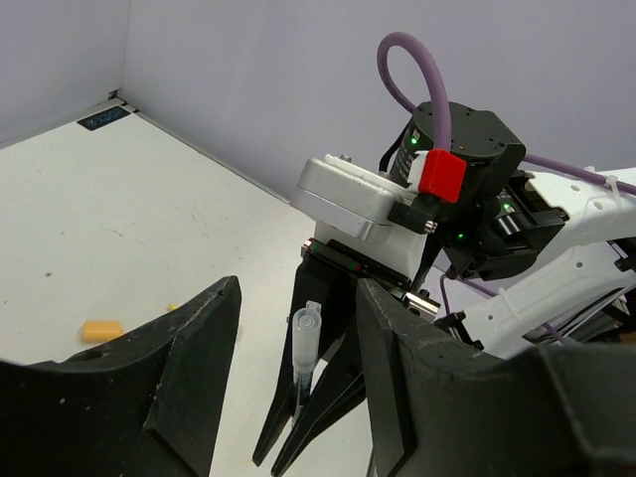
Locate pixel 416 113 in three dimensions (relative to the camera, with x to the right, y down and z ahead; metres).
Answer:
(0.062, -0.075, 0.227)

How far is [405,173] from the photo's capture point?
23.0 centimetres

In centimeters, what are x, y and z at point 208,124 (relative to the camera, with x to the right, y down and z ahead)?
(-21.5, -24.7, 81.8)

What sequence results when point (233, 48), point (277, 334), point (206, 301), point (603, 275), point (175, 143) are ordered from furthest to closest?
point (175, 143)
point (233, 48)
point (277, 334)
point (603, 275)
point (206, 301)

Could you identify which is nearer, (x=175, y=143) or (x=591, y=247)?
(x=591, y=247)

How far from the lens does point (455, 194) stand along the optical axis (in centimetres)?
16.3

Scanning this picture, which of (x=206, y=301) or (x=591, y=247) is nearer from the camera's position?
(x=206, y=301)

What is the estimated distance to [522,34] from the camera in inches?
22.15

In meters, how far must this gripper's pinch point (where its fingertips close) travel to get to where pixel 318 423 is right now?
0.103

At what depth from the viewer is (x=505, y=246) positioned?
0.901 feet

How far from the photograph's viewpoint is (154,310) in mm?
523

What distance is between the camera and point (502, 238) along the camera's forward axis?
0.275 m

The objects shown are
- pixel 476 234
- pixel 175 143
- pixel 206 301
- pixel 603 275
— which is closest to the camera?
pixel 206 301

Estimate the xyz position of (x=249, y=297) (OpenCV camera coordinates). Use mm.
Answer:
(-93, 85, 602)

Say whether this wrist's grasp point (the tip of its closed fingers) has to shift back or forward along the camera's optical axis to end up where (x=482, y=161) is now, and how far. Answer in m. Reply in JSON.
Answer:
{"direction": "forward", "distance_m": 0.062}

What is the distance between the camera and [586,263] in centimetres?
43.7

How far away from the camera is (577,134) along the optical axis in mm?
613

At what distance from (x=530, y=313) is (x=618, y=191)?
0.656 ft

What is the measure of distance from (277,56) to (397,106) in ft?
0.760

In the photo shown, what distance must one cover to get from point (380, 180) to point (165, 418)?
0.401ft

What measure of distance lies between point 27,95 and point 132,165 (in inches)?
7.50

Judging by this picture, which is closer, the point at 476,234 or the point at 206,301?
the point at 206,301

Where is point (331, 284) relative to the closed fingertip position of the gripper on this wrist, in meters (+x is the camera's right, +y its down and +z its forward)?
(0.016, 0.005, 0.052)

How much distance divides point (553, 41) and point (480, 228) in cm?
46.1

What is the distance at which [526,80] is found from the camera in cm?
59.5

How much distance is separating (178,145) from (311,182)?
0.692 metres

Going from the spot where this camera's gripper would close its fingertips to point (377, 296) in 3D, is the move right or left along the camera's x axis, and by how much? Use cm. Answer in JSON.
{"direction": "right", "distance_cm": 2.6}
